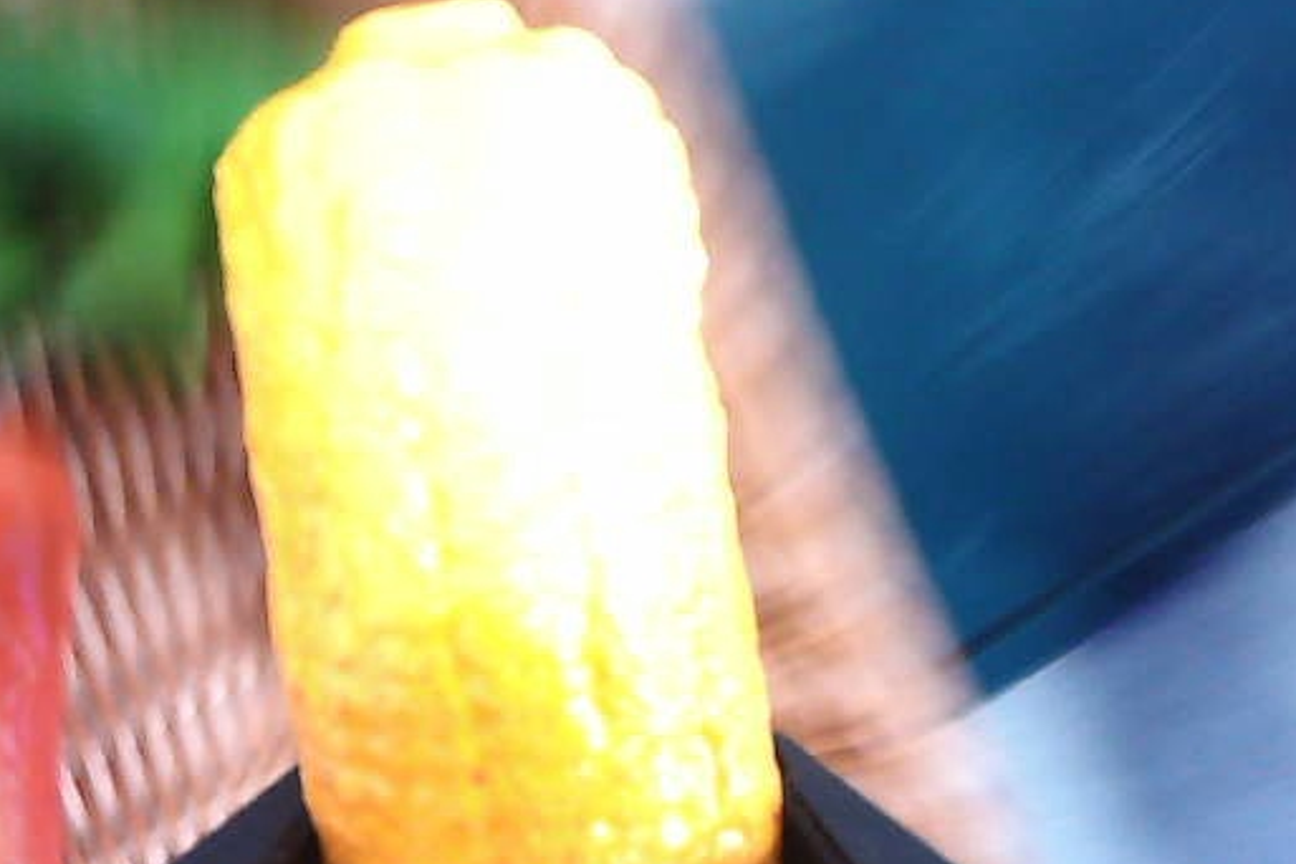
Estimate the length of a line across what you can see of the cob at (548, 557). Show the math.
Actual size ≈ 3.9 cm
Endpoints: (269, 599), (737, 530)
Apparent size = √((737 - 269)² + (599 - 530)²) = 473 px
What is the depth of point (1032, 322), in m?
0.280
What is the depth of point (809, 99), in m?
0.268
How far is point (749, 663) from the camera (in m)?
0.099
